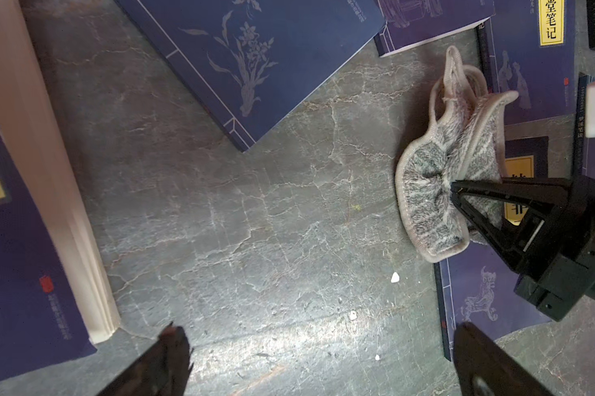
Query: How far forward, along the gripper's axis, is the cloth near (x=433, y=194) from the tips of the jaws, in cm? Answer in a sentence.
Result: Measured along the approach axis, the fingertips are short of the cloth by 14.8 cm.
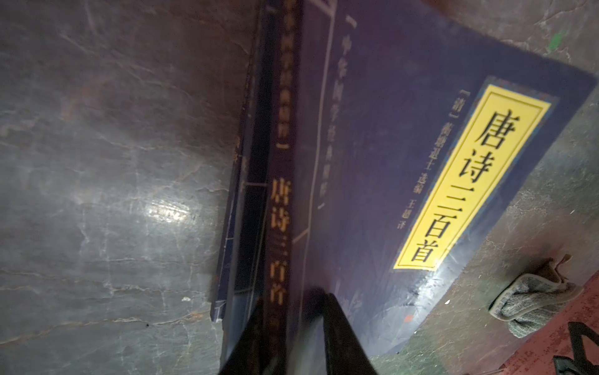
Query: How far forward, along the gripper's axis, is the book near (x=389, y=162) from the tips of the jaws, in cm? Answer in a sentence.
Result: Measured along the approach axis, the fingertips are short of the book near (x=389, y=162) by 1.9 cm.
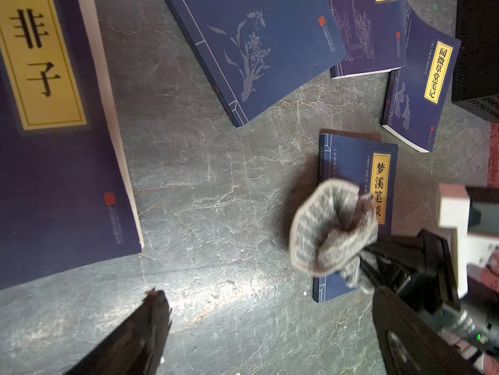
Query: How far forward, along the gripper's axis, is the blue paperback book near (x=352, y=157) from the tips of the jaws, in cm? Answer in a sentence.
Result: Measured along the approach axis, the fingertips are short of the blue paperback book near (x=352, y=157) by 20.3 cm.
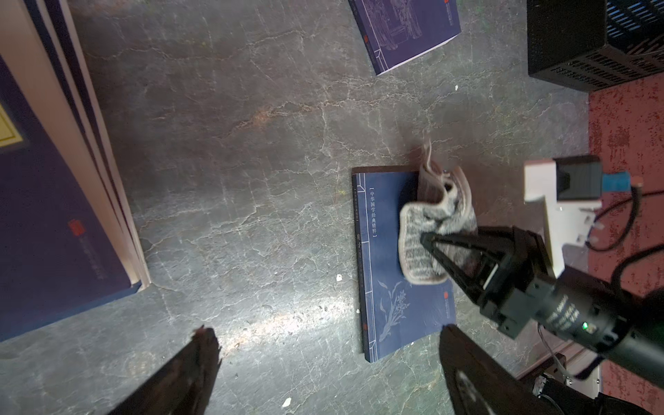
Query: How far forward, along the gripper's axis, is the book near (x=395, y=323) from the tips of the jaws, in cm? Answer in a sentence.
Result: Measured along the approach axis, the fingertips are short of the book near (x=395, y=323) by 11.6 cm.
